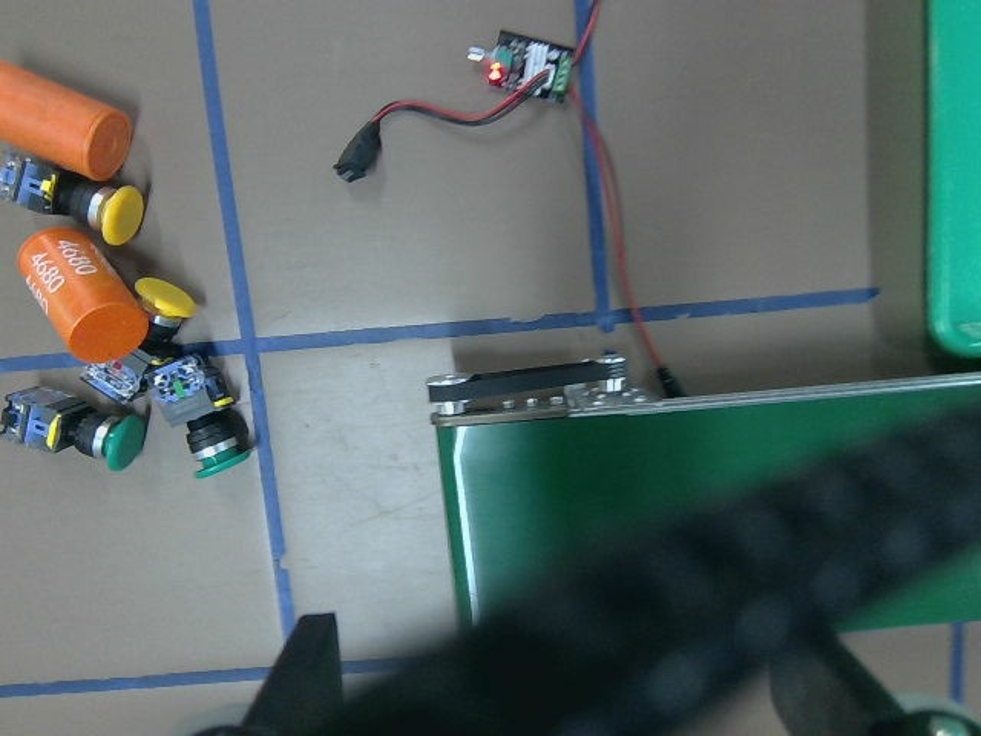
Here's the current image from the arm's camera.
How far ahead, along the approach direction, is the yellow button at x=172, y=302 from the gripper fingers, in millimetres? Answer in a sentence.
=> The fingertips would draw even with the yellow button at x=172, y=302 after a forward move of 298 mm.
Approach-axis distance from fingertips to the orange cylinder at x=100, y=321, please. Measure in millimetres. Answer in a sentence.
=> The axial distance from the jaws to the orange cylinder at x=100, y=321 is 259 mm.
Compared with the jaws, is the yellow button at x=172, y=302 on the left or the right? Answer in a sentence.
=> To center on the yellow button at x=172, y=302, the arm must translate left.
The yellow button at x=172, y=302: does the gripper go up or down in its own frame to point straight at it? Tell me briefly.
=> Move the gripper up.
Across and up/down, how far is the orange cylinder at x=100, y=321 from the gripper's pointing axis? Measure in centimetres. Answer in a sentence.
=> The gripper should go 24.4 cm to the left and 5.7 cm up.
